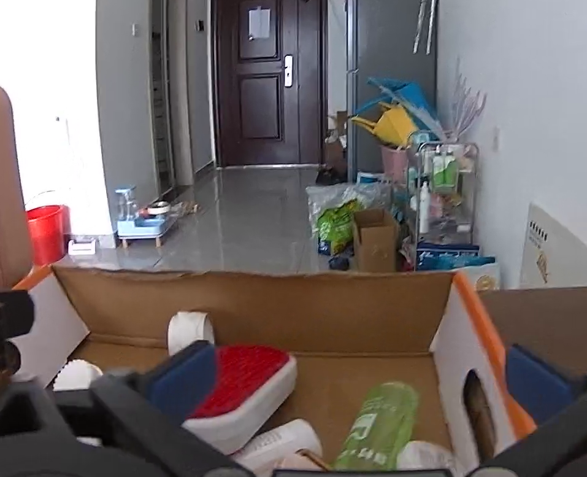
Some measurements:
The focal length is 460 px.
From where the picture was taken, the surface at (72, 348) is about 13.1 in away.
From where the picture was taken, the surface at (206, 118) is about 170.7 in away.
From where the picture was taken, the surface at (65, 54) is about 89.9 in away.
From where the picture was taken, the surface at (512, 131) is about 53.8 in away.
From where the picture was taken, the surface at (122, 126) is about 108.8 in away.
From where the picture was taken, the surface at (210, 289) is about 12.8 in away.
